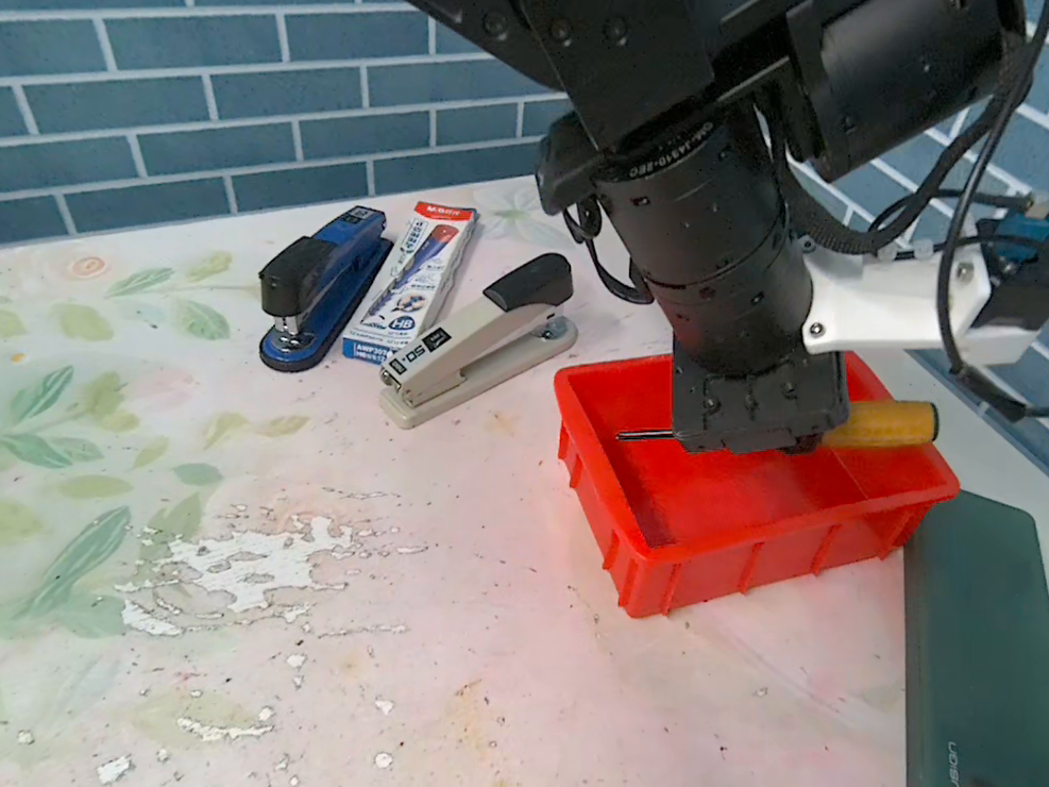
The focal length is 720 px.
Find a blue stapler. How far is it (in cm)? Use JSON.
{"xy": [312, 286], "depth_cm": 48.4}
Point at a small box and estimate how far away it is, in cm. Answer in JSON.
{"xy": [411, 281], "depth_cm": 53.0}
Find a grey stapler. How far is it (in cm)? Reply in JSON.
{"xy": [477, 342], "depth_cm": 46.5}
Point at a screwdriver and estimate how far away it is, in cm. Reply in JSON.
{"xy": [886, 422], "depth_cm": 30.3}
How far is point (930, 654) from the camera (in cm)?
36.9
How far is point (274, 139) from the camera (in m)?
0.646
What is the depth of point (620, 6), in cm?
17.0
